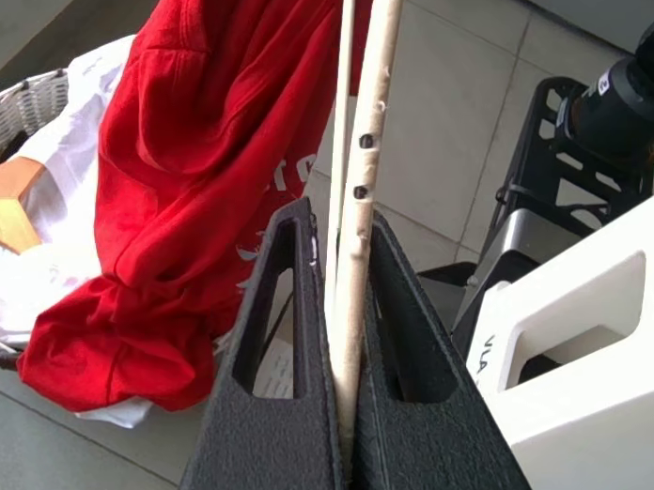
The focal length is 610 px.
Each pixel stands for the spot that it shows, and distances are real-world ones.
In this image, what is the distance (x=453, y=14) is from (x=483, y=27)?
0.082 meters

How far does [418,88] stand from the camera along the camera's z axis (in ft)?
4.617

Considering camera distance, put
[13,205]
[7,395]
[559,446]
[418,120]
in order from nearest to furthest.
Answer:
1. [559,446]
2. [13,205]
3. [7,395]
4. [418,120]

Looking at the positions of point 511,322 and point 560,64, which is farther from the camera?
point 560,64

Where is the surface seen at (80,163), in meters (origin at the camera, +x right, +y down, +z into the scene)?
(-0.272, -0.089, 0.648)

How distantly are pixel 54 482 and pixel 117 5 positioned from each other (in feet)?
3.164

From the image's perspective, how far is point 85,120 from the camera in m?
0.662

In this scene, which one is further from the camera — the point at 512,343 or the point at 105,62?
the point at 105,62

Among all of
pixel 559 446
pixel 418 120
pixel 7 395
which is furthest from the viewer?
pixel 418 120

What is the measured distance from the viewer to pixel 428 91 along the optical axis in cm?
140.9

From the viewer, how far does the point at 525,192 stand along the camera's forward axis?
0.631 m

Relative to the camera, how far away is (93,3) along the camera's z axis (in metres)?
1.191

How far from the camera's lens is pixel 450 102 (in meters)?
1.408

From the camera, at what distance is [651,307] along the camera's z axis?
0.350 metres

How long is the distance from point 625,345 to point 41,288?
0.505m

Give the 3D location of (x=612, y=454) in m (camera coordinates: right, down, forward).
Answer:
(0.169, 0.126, 0.377)

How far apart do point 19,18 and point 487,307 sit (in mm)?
908

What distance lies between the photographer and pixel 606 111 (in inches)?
25.49

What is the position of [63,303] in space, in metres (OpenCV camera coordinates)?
(-0.234, 0.052, 0.521)

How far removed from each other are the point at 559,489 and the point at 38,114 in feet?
2.177

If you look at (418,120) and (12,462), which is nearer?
(12,462)

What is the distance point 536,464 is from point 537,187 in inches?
12.30

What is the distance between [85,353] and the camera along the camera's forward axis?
0.536 metres
